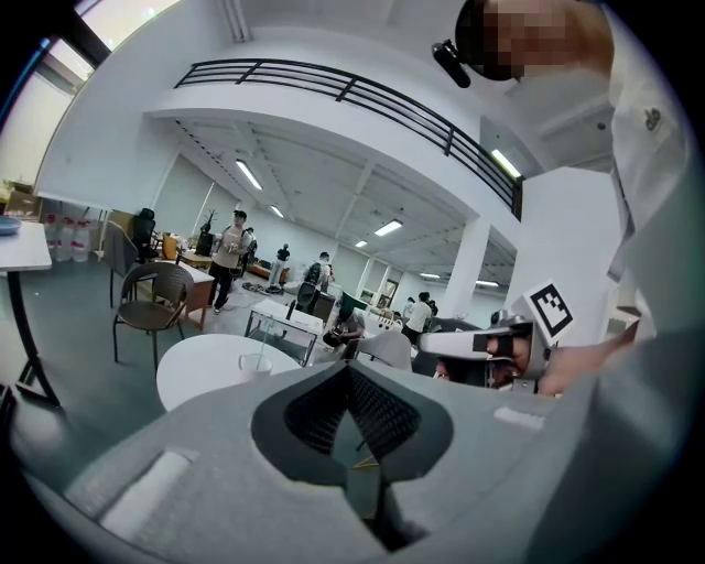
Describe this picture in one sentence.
A fisheye view from a gripper shows a large white room with a railed upper level, tables, chairs and several people in the background, while someone close on the right holds a device with a black and white square marker.
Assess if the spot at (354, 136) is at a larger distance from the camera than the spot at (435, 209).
No.
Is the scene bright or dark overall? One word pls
Bright
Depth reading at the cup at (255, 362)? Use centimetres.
44
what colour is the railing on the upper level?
Black
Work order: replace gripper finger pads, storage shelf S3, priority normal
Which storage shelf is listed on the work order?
Shelf S3
